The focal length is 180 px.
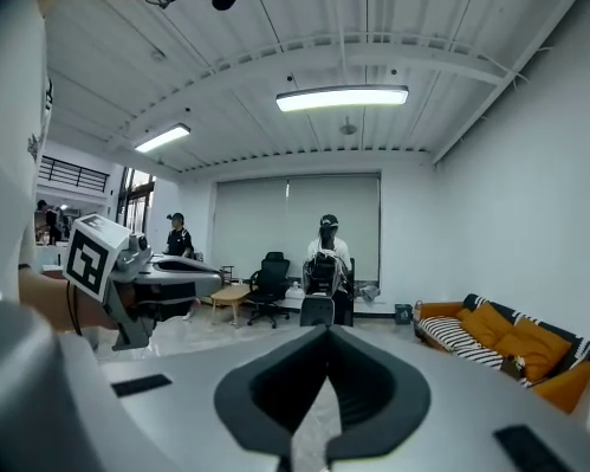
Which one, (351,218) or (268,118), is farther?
(351,218)

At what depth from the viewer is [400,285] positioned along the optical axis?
8.820 feet

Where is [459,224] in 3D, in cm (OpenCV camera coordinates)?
(240.0, -18.9, 196.8)

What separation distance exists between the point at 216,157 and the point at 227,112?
1606mm

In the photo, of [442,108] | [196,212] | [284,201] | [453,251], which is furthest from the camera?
[196,212]

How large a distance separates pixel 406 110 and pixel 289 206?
8.540ft

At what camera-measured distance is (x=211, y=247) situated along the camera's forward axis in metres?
4.083

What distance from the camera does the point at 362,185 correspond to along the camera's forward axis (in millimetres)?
3195

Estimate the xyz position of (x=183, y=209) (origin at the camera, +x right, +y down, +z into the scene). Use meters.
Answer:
(-2.842, -0.654, 4.325)

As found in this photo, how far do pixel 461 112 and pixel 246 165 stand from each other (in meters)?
3.916

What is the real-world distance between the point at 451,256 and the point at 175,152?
5441 mm

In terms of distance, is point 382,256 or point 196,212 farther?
point 196,212

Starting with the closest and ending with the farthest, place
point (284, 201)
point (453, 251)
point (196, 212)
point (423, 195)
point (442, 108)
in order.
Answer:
point (442, 108), point (453, 251), point (423, 195), point (284, 201), point (196, 212)

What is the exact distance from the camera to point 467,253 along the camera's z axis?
1741 millimetres

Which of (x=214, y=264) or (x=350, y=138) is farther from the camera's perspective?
(x=214, y=264)

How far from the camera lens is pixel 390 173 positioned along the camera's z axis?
286.6 cm

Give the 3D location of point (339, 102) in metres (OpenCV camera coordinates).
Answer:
(0.378, -1.267, 1.425)

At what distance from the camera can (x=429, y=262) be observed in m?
2.513

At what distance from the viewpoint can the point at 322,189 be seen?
3428mm

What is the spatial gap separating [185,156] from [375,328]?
4926 mm

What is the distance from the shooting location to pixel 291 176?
3.644 metres

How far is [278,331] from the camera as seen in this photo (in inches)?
97.80

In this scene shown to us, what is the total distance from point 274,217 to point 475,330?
3.599 m
